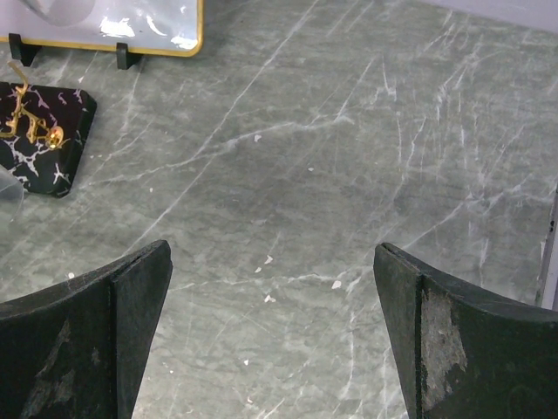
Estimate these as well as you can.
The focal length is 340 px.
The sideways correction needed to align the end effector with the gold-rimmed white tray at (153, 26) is 160 millimeters left.
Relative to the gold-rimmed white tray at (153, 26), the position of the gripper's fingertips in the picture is lower.
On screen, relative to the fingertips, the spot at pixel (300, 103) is higher.
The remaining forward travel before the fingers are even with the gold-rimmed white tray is 353 millimeters.
